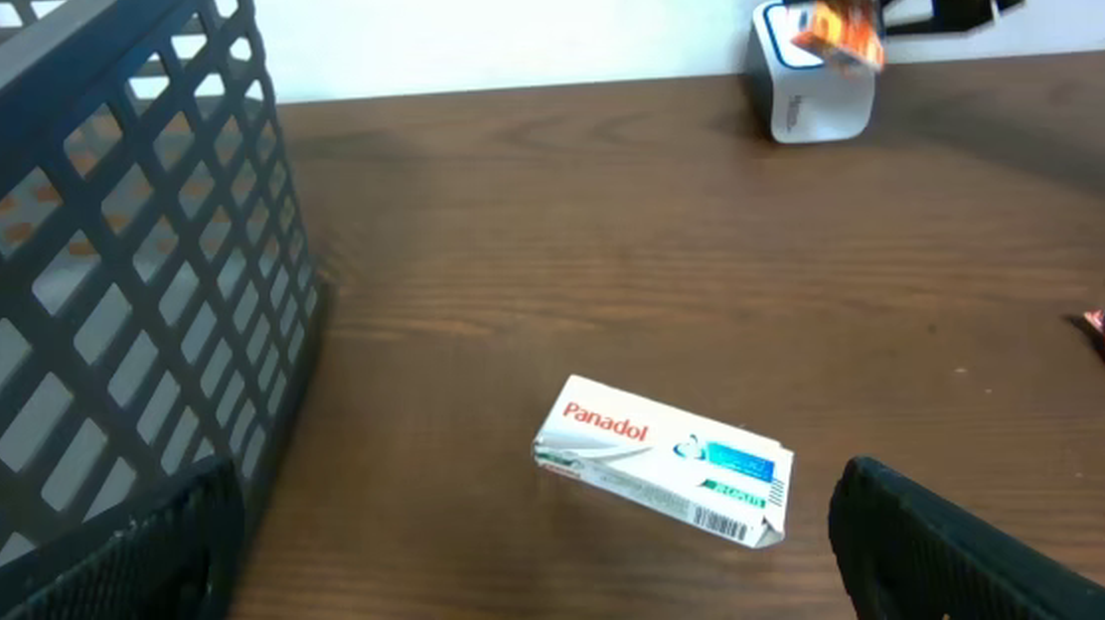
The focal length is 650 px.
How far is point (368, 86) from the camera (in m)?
0.675
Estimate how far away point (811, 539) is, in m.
0.325
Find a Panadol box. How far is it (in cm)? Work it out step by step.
Location: (704, 471)
Edges: (549, 414), (785, 503)
Span in the image = √((785 − 549)² + (503 − 414)²) = 252 px
Physical span ≈ 12.7 cm
Depth = focal length × physical span ÷ span in the image = 650 × 12.7 ÷ 252 = 32.8 cm
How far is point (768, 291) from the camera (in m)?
0.447
